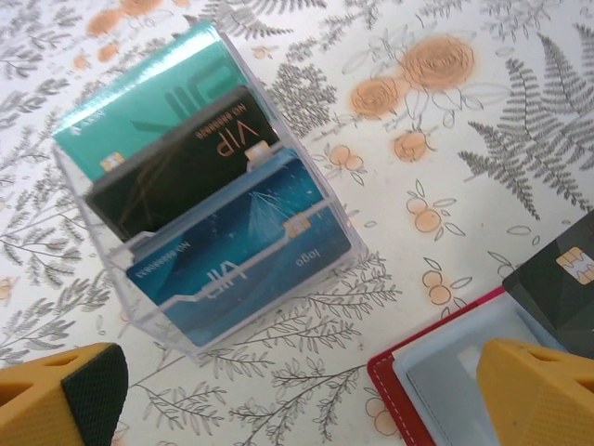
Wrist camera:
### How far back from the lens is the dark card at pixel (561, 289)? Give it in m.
0.123

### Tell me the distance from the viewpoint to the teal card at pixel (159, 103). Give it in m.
0.174

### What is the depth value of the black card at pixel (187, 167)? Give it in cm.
16.7

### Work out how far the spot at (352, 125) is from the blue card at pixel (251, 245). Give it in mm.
98

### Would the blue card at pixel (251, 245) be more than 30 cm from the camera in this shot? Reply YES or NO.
NO.

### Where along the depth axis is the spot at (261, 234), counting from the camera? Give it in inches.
6.5

